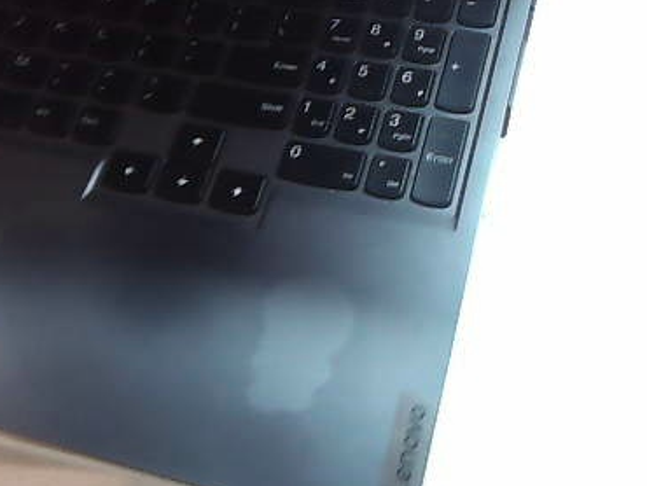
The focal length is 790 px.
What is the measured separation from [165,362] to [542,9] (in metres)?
0.20

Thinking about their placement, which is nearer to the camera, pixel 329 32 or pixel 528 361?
pixel 528 361

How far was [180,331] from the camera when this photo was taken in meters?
0.26

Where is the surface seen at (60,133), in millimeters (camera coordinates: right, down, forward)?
(-99, -41, 295)

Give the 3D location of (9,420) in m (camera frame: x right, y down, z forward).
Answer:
(-0.100, 0.056, 0.250)

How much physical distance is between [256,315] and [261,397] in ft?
0.09

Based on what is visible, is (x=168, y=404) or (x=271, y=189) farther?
(x=271, y=189)

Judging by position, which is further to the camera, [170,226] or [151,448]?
[170,226]

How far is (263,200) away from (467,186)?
0.226 ft

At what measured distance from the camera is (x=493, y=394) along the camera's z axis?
25.0cm

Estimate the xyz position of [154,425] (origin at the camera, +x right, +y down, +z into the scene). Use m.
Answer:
(-0.052, 0.056, 0.243)

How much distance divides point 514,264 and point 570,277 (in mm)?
18

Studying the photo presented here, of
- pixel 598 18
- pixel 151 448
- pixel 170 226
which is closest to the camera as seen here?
pixel 151 448

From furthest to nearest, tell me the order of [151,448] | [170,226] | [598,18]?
1. [598,18]
2. [170,226]
3. [151,448]

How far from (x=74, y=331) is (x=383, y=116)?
0.13m

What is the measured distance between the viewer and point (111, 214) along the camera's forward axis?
278 mm

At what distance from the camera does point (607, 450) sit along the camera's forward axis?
23.9 cm

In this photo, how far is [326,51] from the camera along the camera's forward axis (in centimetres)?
29.7

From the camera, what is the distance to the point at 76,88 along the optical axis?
0.997 ft

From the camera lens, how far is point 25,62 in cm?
31.2

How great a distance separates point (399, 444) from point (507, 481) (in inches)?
1.38

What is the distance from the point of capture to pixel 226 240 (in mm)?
268

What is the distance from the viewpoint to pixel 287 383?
0.24 m
